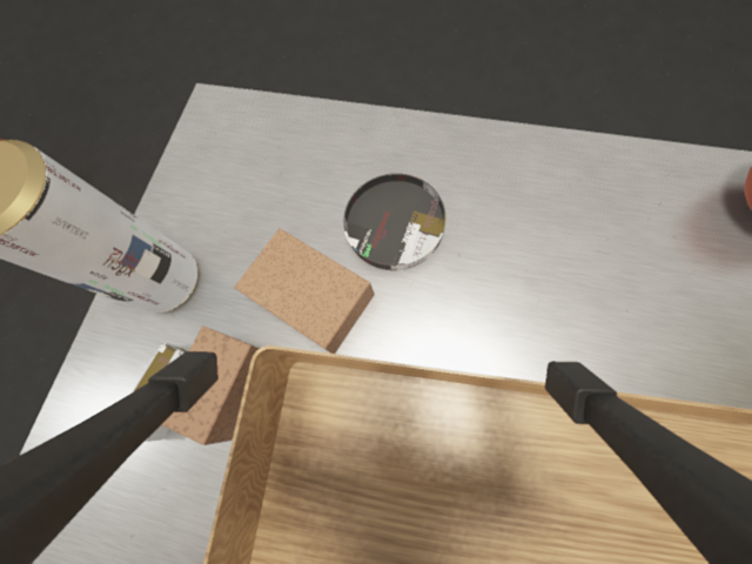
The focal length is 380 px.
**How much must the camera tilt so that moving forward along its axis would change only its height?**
Roughly 19°.

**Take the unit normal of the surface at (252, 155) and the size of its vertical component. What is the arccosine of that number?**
Roughly 0°.

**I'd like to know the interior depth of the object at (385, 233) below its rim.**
Roughly 9 mm.

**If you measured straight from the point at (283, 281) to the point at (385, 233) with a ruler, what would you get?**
Roughly 84 mm.

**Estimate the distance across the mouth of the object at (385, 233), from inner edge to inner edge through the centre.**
Roughly 73 mm.

